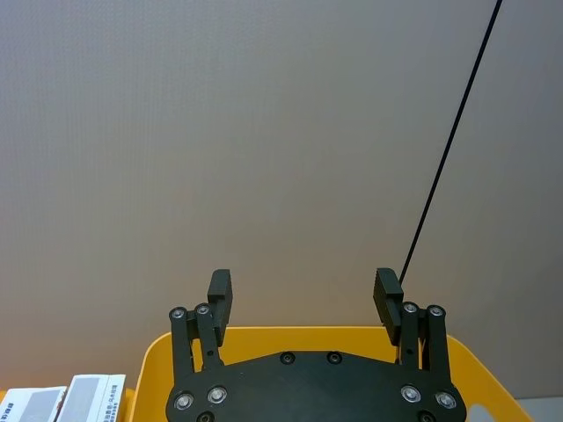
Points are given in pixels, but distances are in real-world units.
how far away is pixel column 142, row 14 from pixel column 367, row 204
Use a full sentence.
Going straight from pixel column 367, row 204 to pixel column 142, row 14 covers 20.5cm.
From this vantage point, how far off is pixel column 436, row 116? Use a full sentence.
From the viewpoint of this photo, pixel column 436, row 116 is 26.3cm away.
Please tell me the depth of pixel column 367, row 204 as seen from the camera. Use a full sentence.
From where the picture was taken, pixel column 367, row 204 is about 28.4cm away.
Could you estimate how far pixel column 541, row 386 is from the camera? Use a full sentence.
The image puts pixel column 541, row 386 at a depth of 44.6cm.
What's nearer the camera in this picture, pixel column 523, row 360 or pixel column 341, row 116? Use a full sentence.
Looking at pixel column 523, row 360 and pixel column 341, row 116, what sits nearer the lens is pixel column 341, row 116.
What's the camera's distance to pixel column 142, row 14? Use a full sentence.
The distance between the lens and pixel column 142, row 14 is 20.0cm.
Along the viewing direction, how far away is pixel column 308, row 57? Use a full sentence.
Judging by eye, pixel column 308, row 57 is 22.8cm from the camera.
